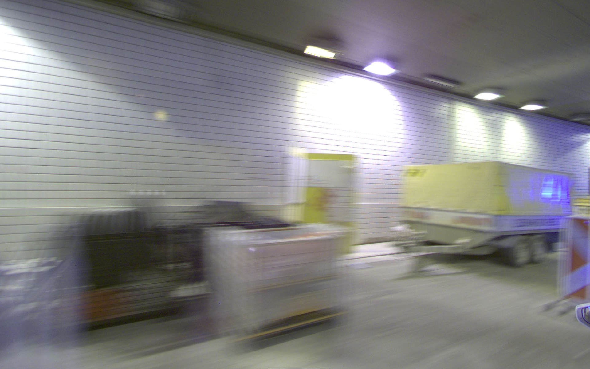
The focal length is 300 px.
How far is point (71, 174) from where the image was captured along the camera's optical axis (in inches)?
194

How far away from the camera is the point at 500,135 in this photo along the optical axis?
10897 millimetres

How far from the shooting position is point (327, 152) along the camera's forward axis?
22.4 ft

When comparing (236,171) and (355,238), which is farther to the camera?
(355,238)

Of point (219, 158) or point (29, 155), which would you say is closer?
point (29, 155)

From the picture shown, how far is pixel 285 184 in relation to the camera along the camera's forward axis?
693 cm

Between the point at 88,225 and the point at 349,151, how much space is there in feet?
19.4

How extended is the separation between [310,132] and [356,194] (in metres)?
1.96

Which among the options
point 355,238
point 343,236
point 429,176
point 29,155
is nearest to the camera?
point 29,155

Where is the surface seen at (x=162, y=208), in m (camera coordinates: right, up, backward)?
(-2.45, -0.37, -5.51)

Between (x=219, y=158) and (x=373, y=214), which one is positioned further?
(x=373, y=214)

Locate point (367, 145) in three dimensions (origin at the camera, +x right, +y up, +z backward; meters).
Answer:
(1.88, 1.05, -8.03)

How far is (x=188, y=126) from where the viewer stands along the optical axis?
5.82 m

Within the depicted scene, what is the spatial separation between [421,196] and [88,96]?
6.44 m

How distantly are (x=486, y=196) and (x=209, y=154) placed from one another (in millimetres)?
5172

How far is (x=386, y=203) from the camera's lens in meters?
8.23

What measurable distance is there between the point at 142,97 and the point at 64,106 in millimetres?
1151

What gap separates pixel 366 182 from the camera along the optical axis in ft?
26.2

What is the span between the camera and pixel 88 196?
504cm

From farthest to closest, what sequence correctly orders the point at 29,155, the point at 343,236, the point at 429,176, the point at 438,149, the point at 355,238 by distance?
the point at 438,149 → the point at 355,238 → the point at 343,236 → the point at 429,176 → the point at 29,155

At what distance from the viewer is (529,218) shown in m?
5.86

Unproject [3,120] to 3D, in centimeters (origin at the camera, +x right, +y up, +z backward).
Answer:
(-439, 96, -452)

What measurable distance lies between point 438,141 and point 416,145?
1.05m
